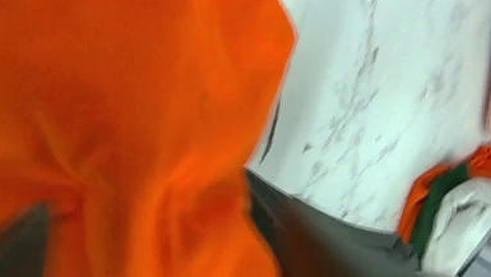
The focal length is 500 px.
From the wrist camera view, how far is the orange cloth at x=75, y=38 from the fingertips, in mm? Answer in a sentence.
It's 73 mm.

